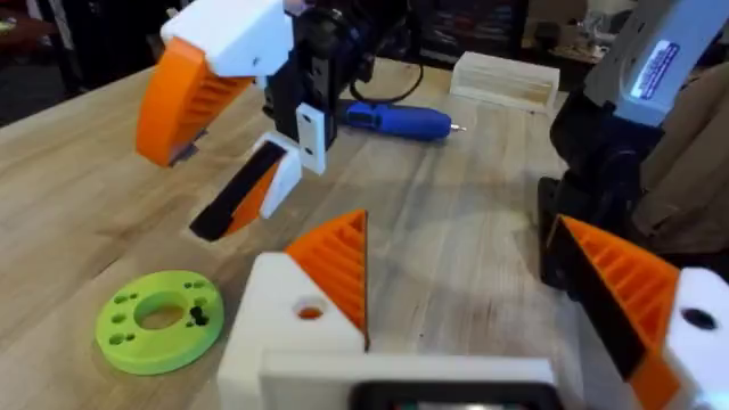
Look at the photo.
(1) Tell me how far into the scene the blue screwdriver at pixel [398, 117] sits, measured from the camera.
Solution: Around 23.6 inches
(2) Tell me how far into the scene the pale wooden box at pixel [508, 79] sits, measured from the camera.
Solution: Around 29.8 inches
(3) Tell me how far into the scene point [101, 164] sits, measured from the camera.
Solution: Around 19.7 inches
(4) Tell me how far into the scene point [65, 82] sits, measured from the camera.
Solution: Around 90.3 inches
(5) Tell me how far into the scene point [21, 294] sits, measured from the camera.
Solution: Around 13.4 inches
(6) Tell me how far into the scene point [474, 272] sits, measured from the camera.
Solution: Around 16.0 inches
